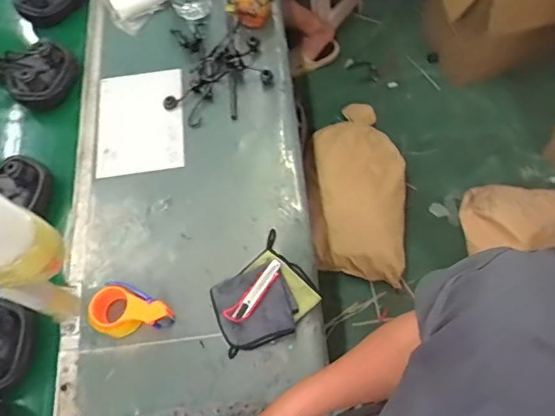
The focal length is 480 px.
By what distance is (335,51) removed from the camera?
209.1 centimetres

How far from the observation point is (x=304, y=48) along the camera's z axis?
2.094m

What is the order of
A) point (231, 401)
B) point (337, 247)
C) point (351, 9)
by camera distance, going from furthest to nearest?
point (351, 9), point (337, 247), point (231, 401)

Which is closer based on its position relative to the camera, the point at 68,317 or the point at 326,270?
the point at 68,317

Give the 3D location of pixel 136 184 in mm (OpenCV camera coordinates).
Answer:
(-325, -54, 1136)

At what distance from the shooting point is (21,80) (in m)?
1.221

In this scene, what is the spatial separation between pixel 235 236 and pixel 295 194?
167 millimetres

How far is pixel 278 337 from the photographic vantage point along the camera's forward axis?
3.062ft

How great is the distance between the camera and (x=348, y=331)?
1.637m

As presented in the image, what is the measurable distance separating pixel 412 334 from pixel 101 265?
0.746 metres

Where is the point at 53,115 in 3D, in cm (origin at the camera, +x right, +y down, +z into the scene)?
(-57.5, -23.9, 127.5)

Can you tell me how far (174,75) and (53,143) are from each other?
356mm

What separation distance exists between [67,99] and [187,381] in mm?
791

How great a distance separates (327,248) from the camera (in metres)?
1.618

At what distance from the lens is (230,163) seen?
1.144 m

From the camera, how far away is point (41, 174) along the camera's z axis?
1.118m

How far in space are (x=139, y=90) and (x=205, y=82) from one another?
177 millimetres

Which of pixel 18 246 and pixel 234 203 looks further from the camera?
pixel 234 203

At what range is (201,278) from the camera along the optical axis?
1028mm

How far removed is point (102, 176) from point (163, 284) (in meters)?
0.315

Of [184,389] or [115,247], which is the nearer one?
[184,389]

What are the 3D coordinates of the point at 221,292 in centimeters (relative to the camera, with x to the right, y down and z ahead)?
(-11.4, 17.4, 99.5)

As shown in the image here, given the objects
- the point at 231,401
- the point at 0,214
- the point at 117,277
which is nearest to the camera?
the point at 0,214
